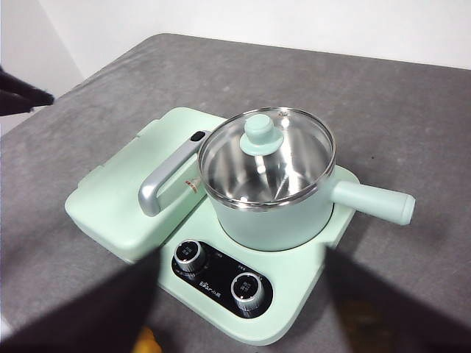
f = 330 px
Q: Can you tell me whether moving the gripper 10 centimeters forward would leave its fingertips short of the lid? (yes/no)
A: Yes.
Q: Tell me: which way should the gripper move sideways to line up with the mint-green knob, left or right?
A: Right.
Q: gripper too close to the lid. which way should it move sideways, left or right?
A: Left.
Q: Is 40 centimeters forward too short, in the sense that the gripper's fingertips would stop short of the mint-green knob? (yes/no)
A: No.
